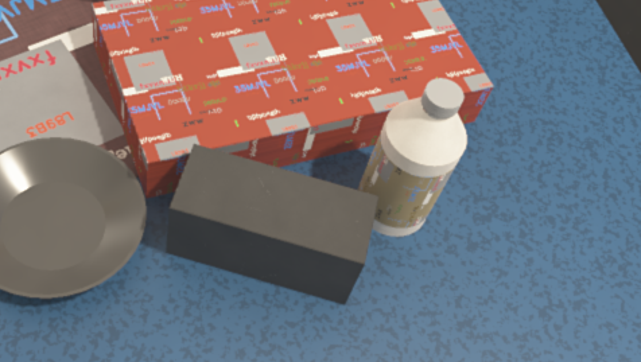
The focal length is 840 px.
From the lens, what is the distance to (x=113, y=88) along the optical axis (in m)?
0.775

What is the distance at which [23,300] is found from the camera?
0.670m

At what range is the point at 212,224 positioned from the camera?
663 millimetres

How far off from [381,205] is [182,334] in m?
0.204

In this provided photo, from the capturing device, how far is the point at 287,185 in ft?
2.263

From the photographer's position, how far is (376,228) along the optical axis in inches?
30.25

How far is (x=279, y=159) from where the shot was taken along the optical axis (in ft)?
2.550

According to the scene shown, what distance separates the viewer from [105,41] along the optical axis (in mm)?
763

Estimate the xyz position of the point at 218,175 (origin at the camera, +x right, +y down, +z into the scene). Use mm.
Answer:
(-83, -4, 682)

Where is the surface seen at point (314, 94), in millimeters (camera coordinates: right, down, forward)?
(-6, -79, 773)

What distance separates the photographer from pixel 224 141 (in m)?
0.724

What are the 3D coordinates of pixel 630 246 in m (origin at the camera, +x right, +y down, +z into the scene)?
(0.289, 0.062, 0.815)

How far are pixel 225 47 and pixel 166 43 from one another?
55 millimetres

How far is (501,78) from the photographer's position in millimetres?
908
